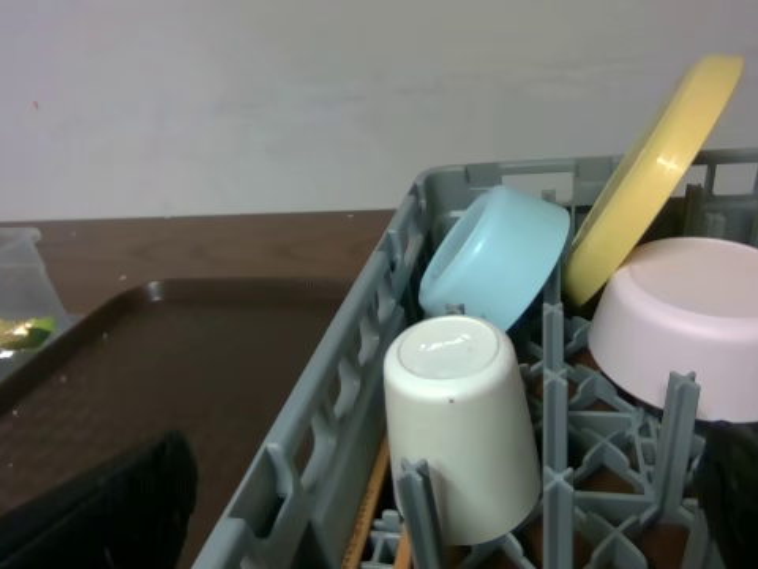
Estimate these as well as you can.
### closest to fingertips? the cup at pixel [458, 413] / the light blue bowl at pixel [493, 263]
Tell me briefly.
The cup is nearer.

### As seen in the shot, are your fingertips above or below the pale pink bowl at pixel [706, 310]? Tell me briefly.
The fingertips appear below the pale pink bowl at pixel [706, 310] in the shot.

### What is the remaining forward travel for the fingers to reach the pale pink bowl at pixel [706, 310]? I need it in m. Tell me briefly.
0.143 m more.

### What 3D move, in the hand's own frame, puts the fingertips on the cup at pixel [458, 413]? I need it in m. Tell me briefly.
Go 0.008 m right, 0.059 m down and 0.089 m forward.

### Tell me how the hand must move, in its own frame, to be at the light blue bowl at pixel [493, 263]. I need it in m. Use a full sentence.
The gripper should go 0.031 m right, 0.042 m down and 0.203 m forward.

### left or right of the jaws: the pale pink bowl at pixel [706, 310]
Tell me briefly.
Right, no doubt.

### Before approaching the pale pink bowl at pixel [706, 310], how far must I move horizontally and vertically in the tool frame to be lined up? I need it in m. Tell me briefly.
Move the gripper 0.127 m right and 0.041 m down.

